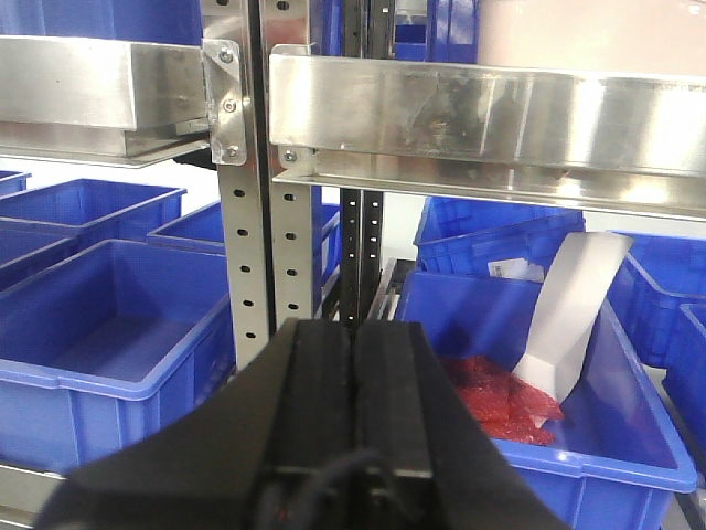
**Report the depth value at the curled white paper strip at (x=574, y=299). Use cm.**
88.8cm

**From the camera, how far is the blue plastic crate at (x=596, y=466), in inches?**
23.2in

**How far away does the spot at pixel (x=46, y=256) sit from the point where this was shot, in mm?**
1083mm

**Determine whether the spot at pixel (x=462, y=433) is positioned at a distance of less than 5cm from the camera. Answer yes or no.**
no

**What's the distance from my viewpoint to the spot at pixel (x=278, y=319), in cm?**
67.0cm

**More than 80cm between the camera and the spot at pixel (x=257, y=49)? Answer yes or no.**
no

